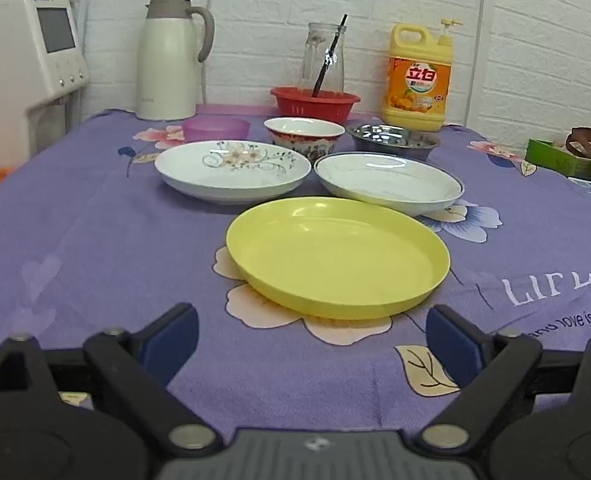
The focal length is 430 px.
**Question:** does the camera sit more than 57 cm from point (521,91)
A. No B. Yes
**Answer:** B. Yes

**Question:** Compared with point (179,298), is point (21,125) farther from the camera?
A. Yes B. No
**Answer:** A. Yes

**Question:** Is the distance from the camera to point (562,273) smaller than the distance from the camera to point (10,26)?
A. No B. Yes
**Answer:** B. Yes

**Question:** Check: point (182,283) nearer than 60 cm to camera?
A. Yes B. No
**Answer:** A. Yes

